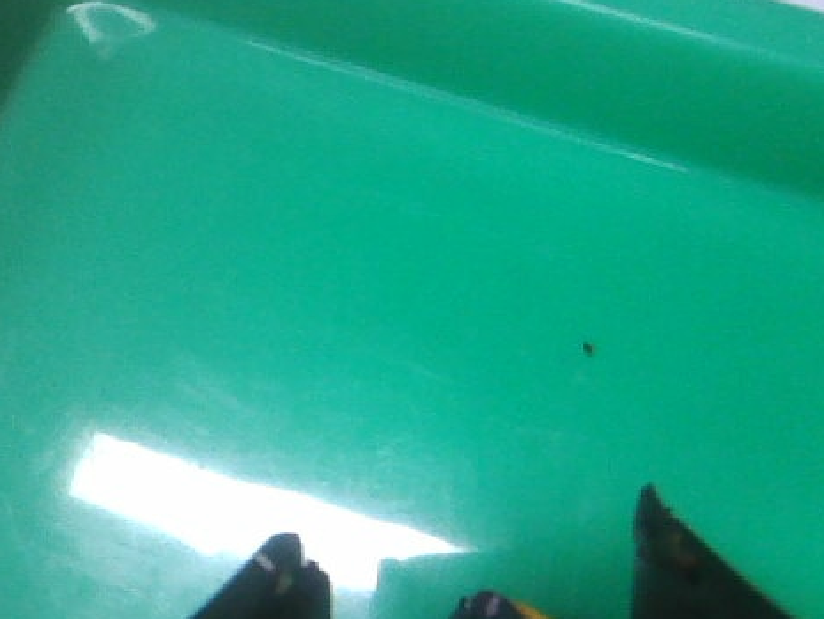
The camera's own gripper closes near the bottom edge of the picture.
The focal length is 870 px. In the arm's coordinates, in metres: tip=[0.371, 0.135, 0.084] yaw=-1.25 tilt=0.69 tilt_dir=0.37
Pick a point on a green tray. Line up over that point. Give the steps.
Green tray: at (383, 252)
Where the gripper would land: (487, 602)
Offset right in the image ~ -0.022 m
Offset up in the image ~ 0.077 m
Image right, in the arm's axes = (cos(yaw), sin(yaw)) = (cos(-1.25), sin(-1.25)) = (0.315, -0.949)
Image up, in the arm's axes = (-sin(yaw), cos(yaw)) = (0.949, 0.315)
Move = offset right * image right + offset up * image up = -0.022 * (0.315, -0.949) + 0.077 * (0.949, 0.315) = (0.066, 0.045) m
Goal = tip + move = (0.371, 0.135) + (0.066, 0.045) = (0.437, 0.180) m
Length of the move = sqrt(0.066**2 + 0.045**2) = 0.080 m
Already lined up (within 0.02 m)? 0.080 >= 0.02, so no
